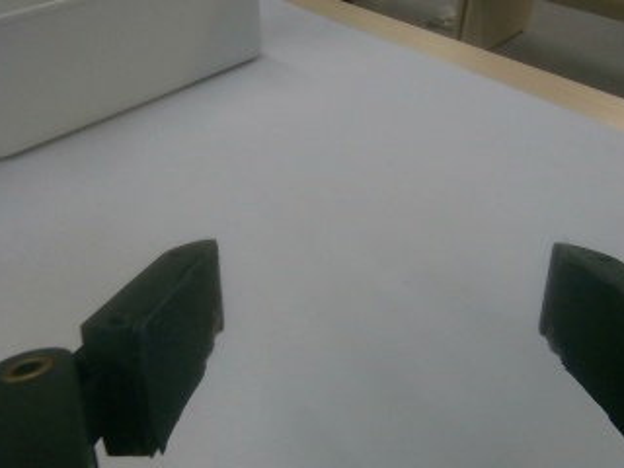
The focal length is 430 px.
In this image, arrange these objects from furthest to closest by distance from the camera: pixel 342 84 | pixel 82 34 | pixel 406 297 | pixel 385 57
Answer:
pixel 385 57, pixel 342 84, pixel 82 34, pixel 406 297

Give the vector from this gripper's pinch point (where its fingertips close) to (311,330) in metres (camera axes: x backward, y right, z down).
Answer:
(-0.113, -0.017, 0.044)

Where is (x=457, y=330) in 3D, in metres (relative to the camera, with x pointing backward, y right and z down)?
(-0.217, 0.076, 0.051)

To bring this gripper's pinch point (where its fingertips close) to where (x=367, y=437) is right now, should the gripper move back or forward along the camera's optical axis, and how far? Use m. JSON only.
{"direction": "forward", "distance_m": 0.074}

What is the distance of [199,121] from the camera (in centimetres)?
36.6

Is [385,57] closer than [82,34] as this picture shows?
No

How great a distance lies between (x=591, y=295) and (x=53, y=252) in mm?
292

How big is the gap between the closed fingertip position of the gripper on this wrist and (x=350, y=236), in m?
0.155

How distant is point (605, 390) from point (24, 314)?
0.893 ft

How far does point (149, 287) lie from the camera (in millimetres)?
77

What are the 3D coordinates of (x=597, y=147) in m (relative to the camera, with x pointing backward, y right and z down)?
(-0.313, 0.223, -0.068)

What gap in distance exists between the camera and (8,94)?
1.042 feet

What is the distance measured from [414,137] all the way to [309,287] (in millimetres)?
164

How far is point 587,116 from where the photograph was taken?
0.376 meters

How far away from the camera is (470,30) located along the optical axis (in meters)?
1.698

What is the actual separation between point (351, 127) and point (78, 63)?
21.4 centimetres

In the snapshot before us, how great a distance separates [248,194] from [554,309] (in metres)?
0.238

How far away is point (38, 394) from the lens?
0.059m

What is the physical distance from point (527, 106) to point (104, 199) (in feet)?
1.144

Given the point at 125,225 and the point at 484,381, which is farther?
the point at 125,225

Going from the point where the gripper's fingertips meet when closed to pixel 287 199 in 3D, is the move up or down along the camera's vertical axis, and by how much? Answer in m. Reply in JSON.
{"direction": "up", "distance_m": 0.030}

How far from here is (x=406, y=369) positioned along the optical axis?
20.5 cm

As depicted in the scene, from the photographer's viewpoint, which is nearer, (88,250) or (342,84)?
(88,250)

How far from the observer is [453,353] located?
0.208 metres

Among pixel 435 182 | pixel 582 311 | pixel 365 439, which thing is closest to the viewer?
pixel 582 311

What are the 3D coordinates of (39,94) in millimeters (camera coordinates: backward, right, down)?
(-330, -202, -104)

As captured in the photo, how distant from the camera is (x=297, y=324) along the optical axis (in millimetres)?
227
